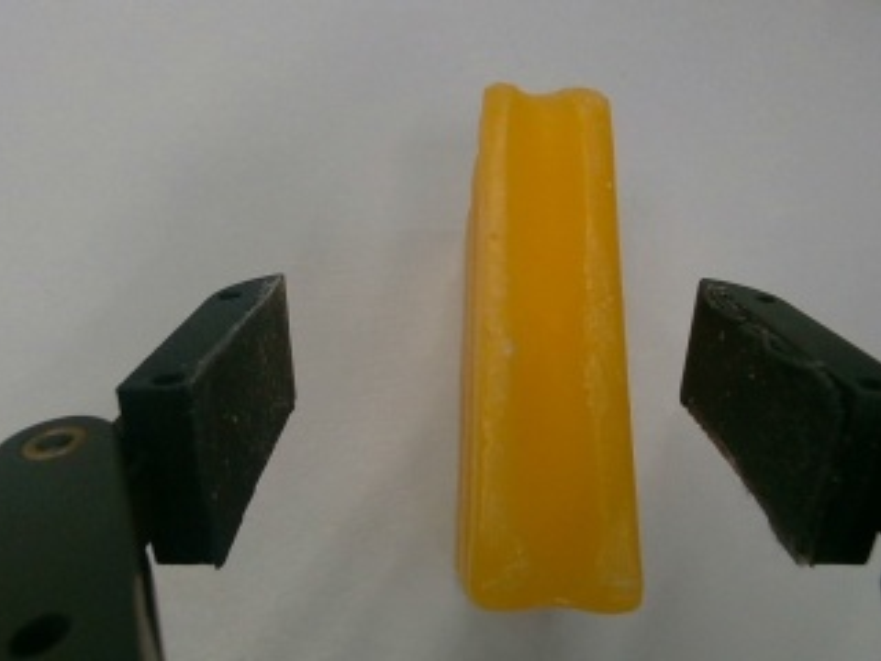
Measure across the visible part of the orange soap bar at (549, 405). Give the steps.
Actual span ≈ 10.7 cm
Edge pixels: (549, 95), (549, 604)
Span in the image = 604 − 95 = 509 px
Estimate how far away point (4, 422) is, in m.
0.175
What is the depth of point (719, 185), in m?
0.206
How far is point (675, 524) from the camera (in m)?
0.171
